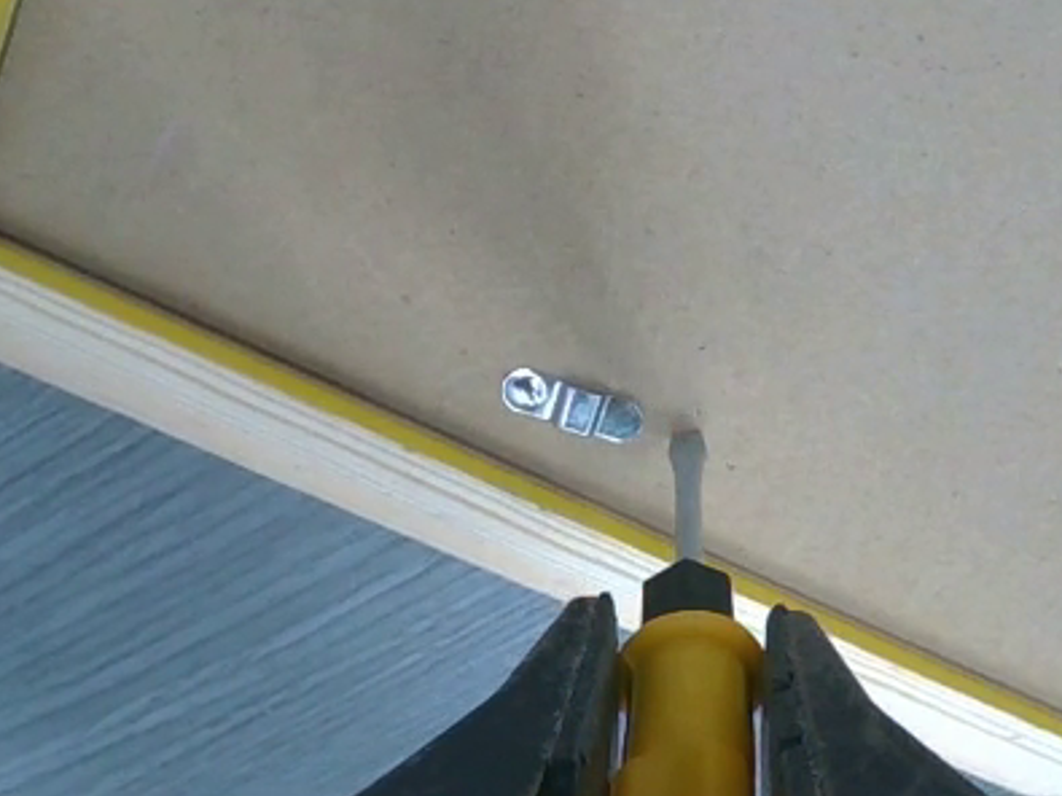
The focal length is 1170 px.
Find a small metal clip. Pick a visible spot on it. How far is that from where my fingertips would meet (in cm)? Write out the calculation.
Where the fingertips would meet: pixel (684, 628), depth ≈ 14.9 cm
Small metal clip: pixel (574, 404), depth ≈ 20.1 cm
Forward = object depth − fingertip depth = 20.1 − 14.9 = 5.2 cm
Right of the fingertips ≈ -2.0 cm
Down from the fingertips ≈ -3.2 cm
Distance = √(forward² + right² + down²) = √(5.2² + (-2.0)² + (-3.2)²) = 6.4 cm
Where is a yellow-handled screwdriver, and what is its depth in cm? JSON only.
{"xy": [684, 778], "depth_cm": 10.9}
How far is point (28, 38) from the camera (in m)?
0.170
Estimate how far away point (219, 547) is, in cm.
21.3
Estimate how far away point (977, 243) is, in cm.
19.2
